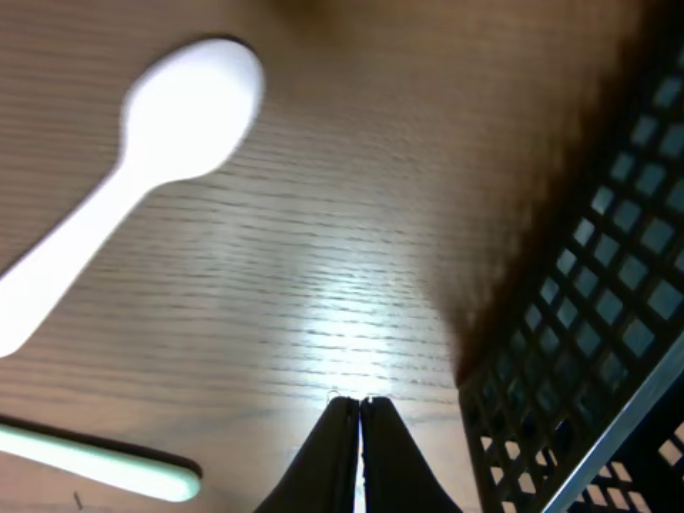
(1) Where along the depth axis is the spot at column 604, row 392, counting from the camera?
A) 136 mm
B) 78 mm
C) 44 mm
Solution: A
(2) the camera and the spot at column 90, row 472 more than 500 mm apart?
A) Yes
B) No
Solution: B
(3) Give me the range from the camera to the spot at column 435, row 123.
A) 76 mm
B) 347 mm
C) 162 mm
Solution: C
